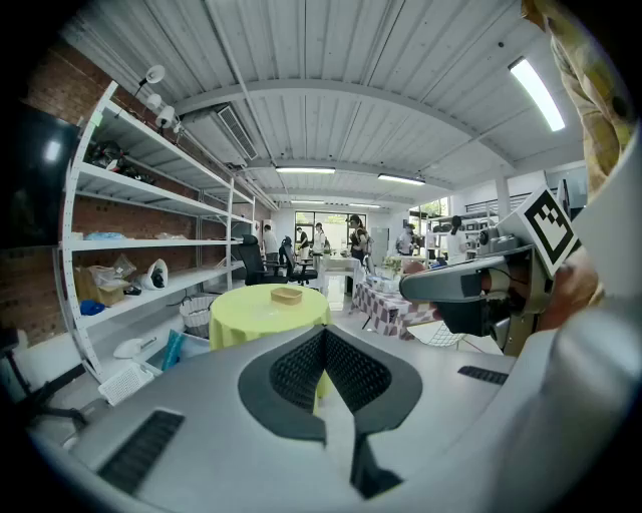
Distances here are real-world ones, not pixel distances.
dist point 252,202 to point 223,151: 1.17 m
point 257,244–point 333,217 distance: 3.80 m
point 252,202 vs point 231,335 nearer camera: Point 231,335
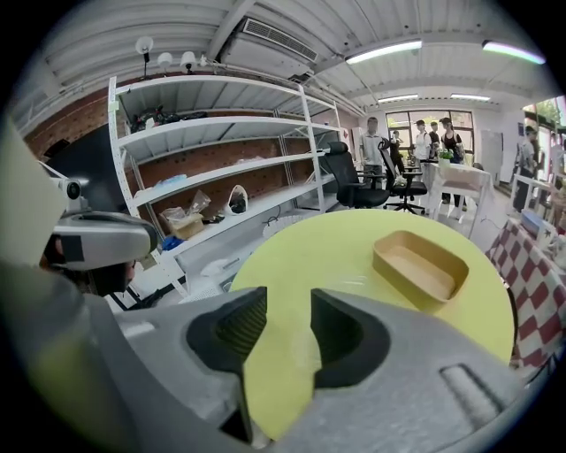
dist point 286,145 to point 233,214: 1.64 m
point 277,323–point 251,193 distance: 1.89 m
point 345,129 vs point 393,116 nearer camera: Point 345,129
